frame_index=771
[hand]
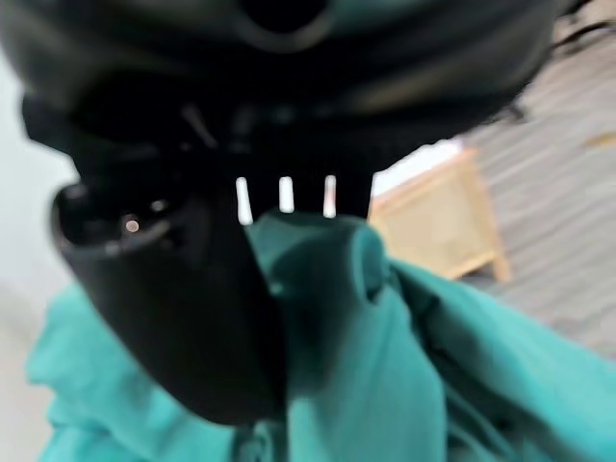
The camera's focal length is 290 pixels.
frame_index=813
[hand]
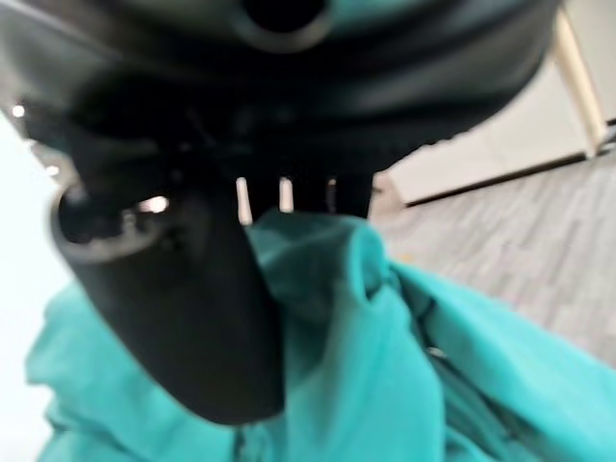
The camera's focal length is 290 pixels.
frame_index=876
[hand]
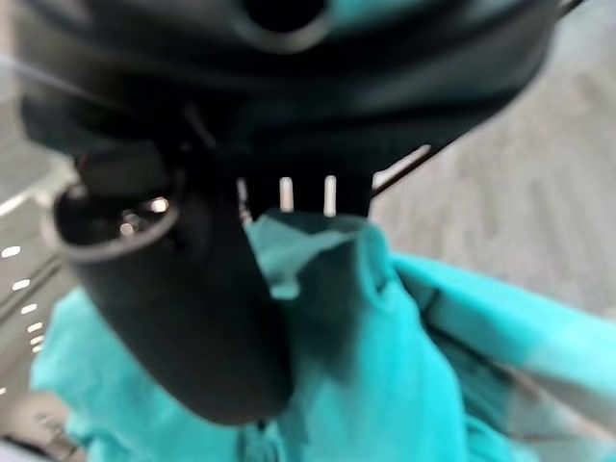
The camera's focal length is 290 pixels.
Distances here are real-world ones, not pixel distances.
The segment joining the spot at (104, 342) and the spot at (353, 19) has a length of 11 cm.
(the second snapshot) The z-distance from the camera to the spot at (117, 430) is 10 cm.
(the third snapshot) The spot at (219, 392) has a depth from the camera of 7 cm.
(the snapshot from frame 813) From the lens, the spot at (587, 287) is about 100 cm away.
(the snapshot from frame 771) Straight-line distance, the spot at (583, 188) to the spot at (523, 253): 34 cm.
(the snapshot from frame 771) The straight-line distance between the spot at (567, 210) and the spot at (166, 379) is 126 cm.
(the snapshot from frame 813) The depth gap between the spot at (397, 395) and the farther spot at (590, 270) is 98 cm.
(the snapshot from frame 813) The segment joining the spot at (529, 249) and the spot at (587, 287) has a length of 30 cm.
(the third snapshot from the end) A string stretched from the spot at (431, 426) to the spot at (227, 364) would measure 5 cm.
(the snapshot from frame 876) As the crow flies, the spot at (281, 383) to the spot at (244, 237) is 4 cm.
